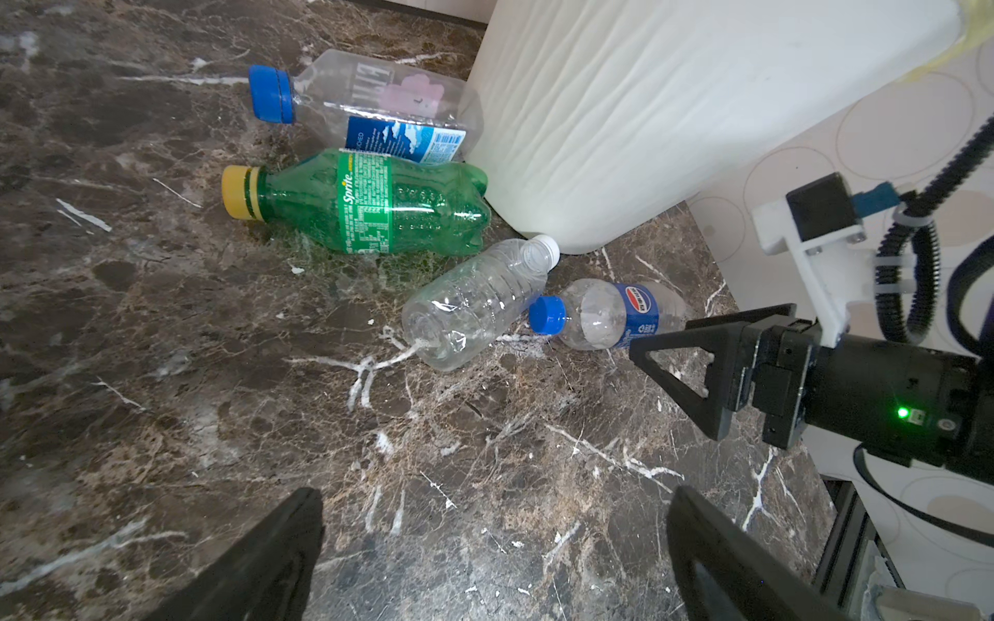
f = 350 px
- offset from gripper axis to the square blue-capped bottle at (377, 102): 8 centimeters left, 10 centimeters up
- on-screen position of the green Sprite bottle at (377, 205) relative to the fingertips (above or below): above
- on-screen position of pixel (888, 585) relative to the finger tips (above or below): below
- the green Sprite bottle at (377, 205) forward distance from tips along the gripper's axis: 16 centimeters
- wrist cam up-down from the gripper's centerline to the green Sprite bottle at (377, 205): 5 centimeters up
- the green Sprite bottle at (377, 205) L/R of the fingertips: left
